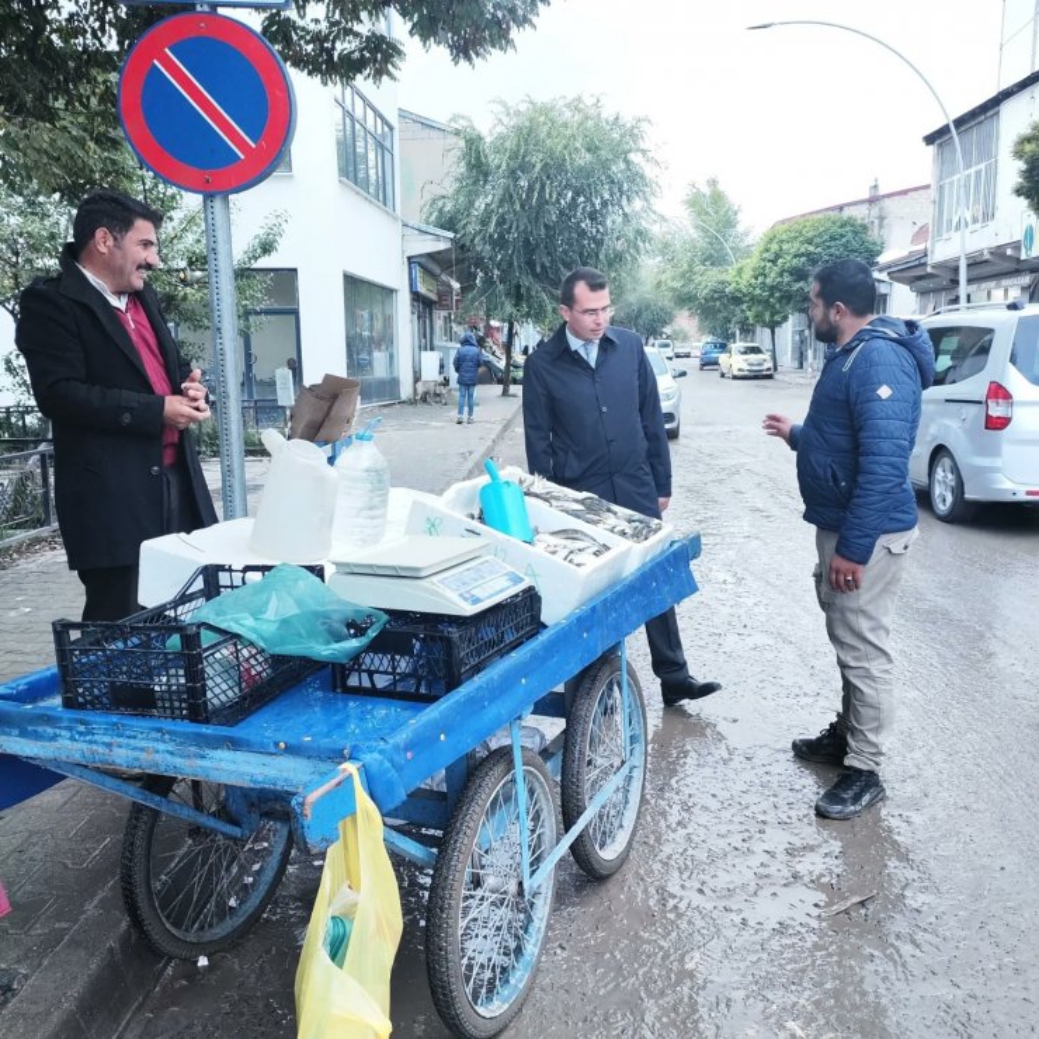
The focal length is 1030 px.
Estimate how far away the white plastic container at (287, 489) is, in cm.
280.9
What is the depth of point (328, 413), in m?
3.67
